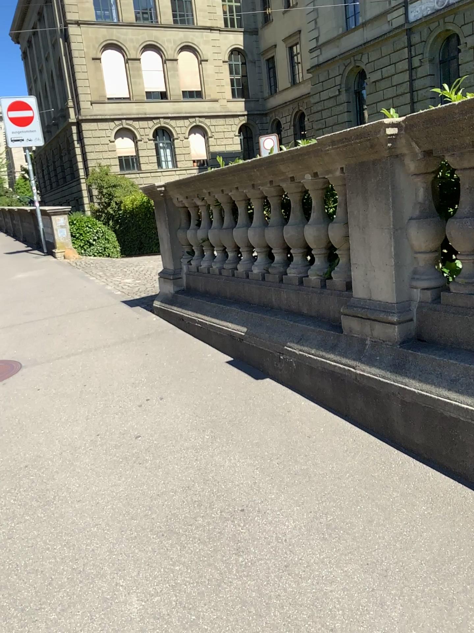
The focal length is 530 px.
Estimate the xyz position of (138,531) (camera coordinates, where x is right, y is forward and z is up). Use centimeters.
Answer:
(-41, 218, -89)

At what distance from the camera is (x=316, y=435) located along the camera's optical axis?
279cm

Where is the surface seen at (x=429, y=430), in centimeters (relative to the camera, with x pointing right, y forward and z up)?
(86, 238, -52)

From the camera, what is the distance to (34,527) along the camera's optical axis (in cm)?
230

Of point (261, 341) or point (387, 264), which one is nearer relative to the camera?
point (387, 264)

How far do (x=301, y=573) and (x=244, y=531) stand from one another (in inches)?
12.7

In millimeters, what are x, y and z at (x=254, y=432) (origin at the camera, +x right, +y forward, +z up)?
(89, 2889, -643)

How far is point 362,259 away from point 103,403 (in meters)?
1.88

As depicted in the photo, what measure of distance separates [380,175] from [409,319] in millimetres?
719

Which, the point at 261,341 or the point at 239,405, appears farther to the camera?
the point at 261,341

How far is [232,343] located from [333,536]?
224 cm

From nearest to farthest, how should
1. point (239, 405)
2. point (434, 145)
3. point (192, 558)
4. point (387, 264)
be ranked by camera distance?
point (192, 558), point (434, 145), point (387, 264), point (239, 405)

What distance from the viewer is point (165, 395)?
3486 mm

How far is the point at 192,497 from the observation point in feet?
7.77

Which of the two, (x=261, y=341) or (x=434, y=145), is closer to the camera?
(x=434, y=145)

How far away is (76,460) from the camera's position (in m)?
2.79

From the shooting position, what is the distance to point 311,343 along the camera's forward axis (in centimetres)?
317

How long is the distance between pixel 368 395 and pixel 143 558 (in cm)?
136

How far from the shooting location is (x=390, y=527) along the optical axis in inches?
80.3

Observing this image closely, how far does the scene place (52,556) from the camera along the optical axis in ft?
6.89

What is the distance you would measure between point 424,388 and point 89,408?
207 cm

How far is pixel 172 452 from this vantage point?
2764 millimetres

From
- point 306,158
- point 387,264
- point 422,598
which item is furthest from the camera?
point 306,158
